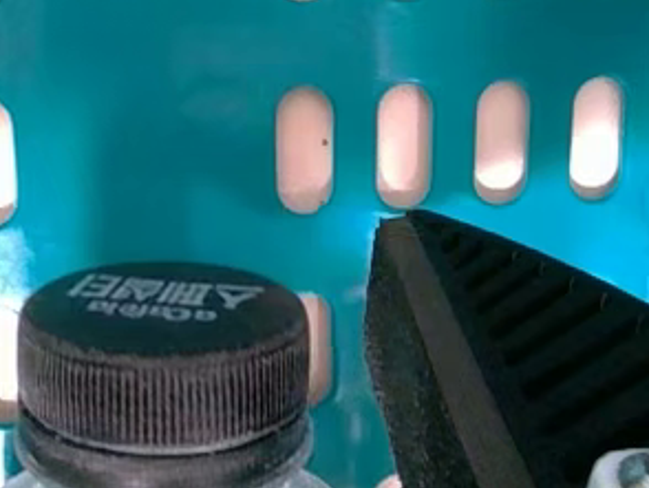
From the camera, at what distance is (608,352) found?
0.320 feet

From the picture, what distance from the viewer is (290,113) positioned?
0.149 meters

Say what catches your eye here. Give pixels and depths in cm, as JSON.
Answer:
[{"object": "coffee bottle", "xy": [164, 394], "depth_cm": 10.1}]

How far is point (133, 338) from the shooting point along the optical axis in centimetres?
10.5

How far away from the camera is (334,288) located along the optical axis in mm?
160

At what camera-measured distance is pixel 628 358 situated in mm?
95

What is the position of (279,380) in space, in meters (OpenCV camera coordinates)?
(-0.006, 0.017, 0.109)

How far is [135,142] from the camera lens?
0.475 feet

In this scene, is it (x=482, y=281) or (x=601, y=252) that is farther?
(x=601, y=252)

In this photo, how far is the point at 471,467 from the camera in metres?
0.081

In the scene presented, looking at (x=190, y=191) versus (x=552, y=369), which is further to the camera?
(x=190, y=191)

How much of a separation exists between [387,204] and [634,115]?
0.154ft

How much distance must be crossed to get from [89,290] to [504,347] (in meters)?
0.056

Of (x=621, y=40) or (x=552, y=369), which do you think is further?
(x=621, y=40)

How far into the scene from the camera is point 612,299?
10.6 cm

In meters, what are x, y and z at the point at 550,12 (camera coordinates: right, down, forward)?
(0.039, -0.040, 0.154)

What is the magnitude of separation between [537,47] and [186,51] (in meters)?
0.061

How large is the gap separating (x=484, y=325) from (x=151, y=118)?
71mm
